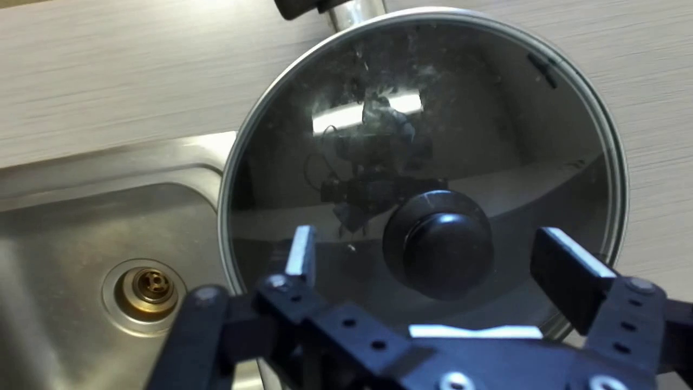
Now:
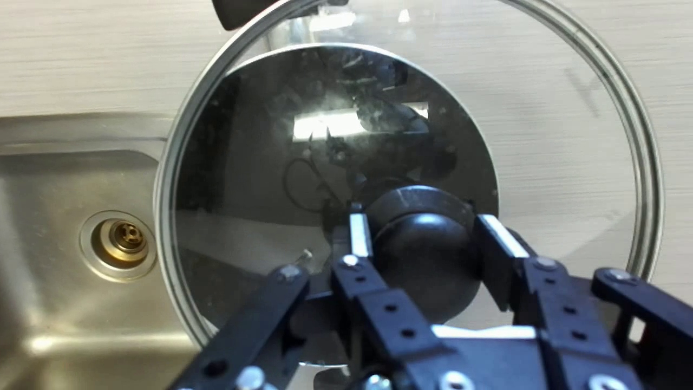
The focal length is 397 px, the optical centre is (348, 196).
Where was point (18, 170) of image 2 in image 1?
[29, 229]
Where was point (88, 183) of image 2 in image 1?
[106, 233]
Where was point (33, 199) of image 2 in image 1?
[48, 259]
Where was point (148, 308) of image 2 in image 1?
hidden
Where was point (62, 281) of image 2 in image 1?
[86, 345]
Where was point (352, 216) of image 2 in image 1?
moved
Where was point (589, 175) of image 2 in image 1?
[665, 141]
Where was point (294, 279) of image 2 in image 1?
on the gripper
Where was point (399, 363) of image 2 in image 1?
on the gripper
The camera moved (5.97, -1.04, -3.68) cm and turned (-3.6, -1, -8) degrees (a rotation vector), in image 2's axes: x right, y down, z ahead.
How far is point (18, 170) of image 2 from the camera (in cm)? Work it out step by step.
In image 1: (29, 229)
Lens distortion: small
Without the rotation = (29, 229) rotated by (3.6, 1, 8) degrees = (40, 160)
Disparity in x = 40 − 18 = 22 px
Pixels from centre = 40 − 348 = -308 px
Depth = (focal length × move right − pixels from centre × move ahead) / disparity = (397 × 5.97 − (-308) × (-3.68)) / 22 = (2370.09 − 1133.44) / 22 = 1236.65 / 22 = 56.2 cm
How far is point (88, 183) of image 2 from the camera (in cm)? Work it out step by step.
In image 1: (106, 233)
Lens distortion: small
Without the rotation = (106, 233) rotated by (3.6, 1, 8) degrees = (115, 175)
Disparity in x = 115 − 88 = 27 px
Pixels from centre = 115 − 348 = -233 px
Depth = (focal length × move right − pixels from centre × move ahead) / disparity = (397 × 5.97 − (-233) × (-3.68)) / 27 = (2370.09 − 857.44) / 27 = 1512.65 / 27 = 56.0 cm
